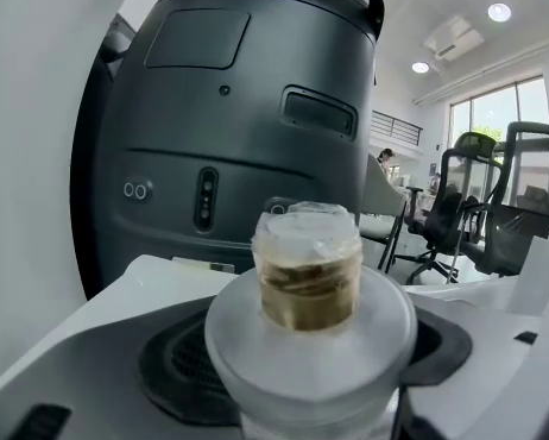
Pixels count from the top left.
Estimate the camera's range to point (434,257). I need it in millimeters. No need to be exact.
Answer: 1031
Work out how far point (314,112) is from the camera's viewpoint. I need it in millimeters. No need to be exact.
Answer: 228
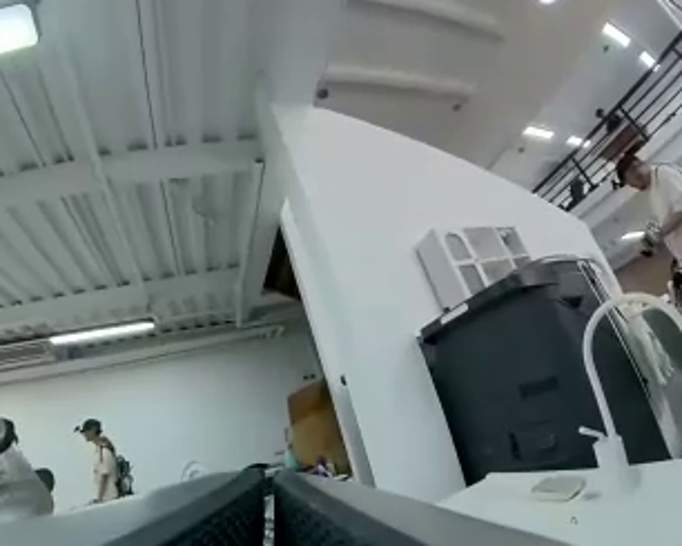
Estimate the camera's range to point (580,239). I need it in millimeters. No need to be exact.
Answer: 3697
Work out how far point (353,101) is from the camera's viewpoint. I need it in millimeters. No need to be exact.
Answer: 5606
